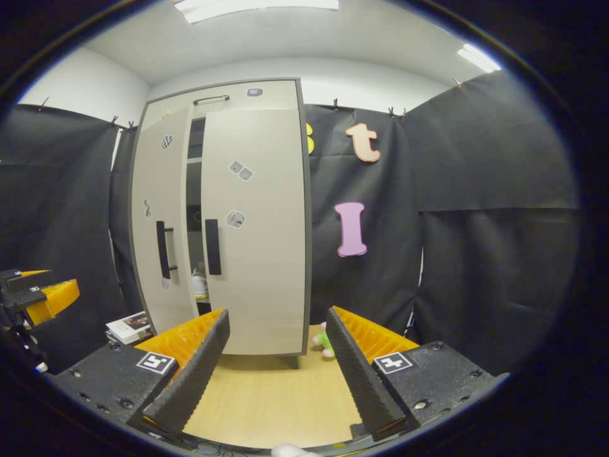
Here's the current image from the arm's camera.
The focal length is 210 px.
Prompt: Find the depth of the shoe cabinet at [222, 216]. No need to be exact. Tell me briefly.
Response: About 44 centimeters from the camera.

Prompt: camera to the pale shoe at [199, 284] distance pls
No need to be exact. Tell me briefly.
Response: Its depth is about 49 centimeters.

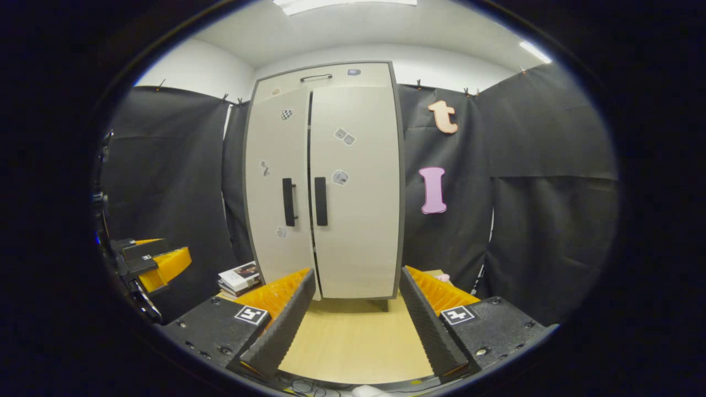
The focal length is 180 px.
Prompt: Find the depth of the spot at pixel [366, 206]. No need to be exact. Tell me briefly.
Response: About 48 centimeters from the camera.

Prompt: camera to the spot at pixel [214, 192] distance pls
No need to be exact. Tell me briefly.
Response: Its depth is about 90 centimeters.

